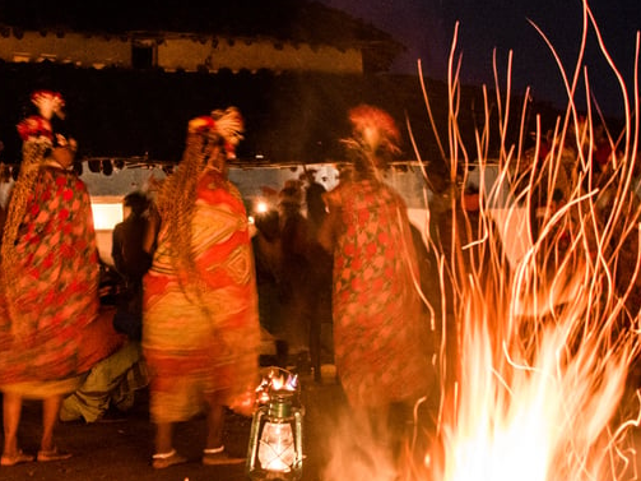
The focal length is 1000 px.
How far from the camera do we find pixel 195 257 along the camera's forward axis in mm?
5119

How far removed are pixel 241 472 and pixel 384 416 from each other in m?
0.83

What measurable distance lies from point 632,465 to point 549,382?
2257 mm

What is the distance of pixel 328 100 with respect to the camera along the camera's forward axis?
14.4 metres

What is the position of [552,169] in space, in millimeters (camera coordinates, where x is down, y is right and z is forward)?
(-457, 1478, 6701)

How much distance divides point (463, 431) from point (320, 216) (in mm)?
5414

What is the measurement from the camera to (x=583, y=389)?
353 centimetres

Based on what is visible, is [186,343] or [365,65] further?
[365,65]

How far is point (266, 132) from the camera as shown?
12876 mm

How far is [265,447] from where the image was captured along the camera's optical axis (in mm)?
4260

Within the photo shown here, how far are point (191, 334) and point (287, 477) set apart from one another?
3.75 feet

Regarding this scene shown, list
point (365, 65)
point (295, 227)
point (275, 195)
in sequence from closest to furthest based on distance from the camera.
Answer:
point (295, 227), point (275, 195), point (365, 65)

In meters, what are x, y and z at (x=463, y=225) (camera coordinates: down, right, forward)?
(-0.09, 0.88, 6.41)

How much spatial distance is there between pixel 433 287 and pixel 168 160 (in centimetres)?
647

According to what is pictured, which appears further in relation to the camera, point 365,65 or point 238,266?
point 365,65

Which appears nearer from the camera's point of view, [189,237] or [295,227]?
[189,237]

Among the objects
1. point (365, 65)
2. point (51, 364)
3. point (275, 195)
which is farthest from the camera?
point (365, 65)

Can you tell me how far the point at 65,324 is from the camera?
201 inches

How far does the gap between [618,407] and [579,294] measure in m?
0.74

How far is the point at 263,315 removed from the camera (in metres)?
10.0

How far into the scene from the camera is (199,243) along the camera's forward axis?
5124 mm

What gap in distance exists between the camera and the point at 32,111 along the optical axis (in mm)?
11765

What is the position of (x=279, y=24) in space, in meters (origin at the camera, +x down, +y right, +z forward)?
(-3.60, -0.70, 16.85)
